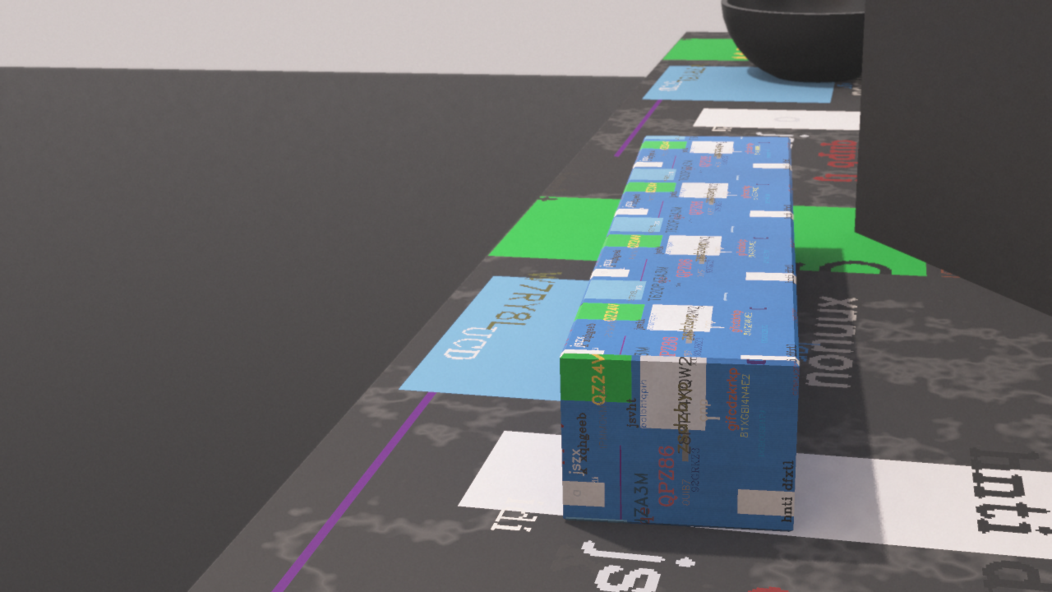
The bowl at [800, 37] sits 68.7 centimeters from the camera.
The nearer to the camera, of the spot at pixel [269, 330] and the box at [689, 345], is the box at [689, 345].
The spot at pixel [332, 279] is at a depth of 306.8 centimeters.
The distance between the camera and the spot at pixel [745, 316] comes out to 29.3 centimeters.
The camera sees the spot at pixel [649, 202] at a depth of 37.7 centimeters.
The segment joining the bowl at [800, 37] and the spot at pixel [649, 202] has a length of 33.9 centimeters.
Comparing how far the spot at pixel [855, 25] and the spot at pixel [868, 94] are from the camera, the farther is the spot at pixel [855, 25].
The distance from the camera to the spot at pixel [203, 452] is 225.5 centimeters.
